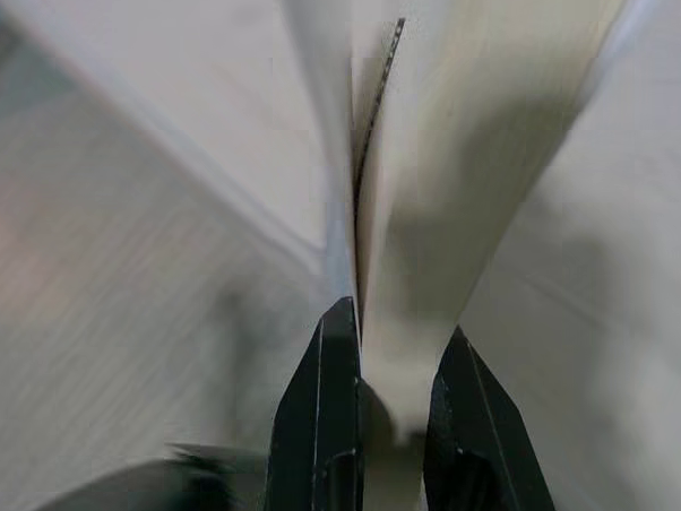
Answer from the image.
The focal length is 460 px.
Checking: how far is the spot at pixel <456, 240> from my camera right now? 63 mm.
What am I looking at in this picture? It's a close-up, slightly blurry view past a gripper's two dark jaws toward a cream-coloured piece with a thin dark strip near its top, surrounded by white material and a greyish surface on the left.
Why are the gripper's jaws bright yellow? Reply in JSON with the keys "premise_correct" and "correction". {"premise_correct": false, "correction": "The gripper's jaws are black, not bright yellow."}
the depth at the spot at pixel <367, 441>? 73 mm.
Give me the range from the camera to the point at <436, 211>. 61 mm.
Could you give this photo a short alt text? Two black gripper jaws on either side of a pale, cream-coloured object, with white surfaces around it.
